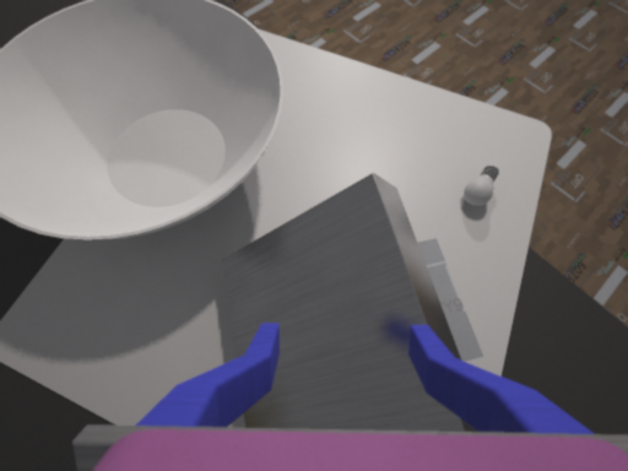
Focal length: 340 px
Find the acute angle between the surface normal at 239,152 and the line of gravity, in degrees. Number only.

47

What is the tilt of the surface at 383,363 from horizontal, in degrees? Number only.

39

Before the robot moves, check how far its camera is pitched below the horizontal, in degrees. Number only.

68

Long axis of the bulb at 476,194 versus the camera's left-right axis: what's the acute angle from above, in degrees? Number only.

54

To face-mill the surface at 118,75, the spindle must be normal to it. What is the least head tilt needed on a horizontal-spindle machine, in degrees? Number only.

42

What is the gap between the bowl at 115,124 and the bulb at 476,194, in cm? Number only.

17.6

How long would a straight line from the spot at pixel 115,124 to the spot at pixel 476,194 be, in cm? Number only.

34.7

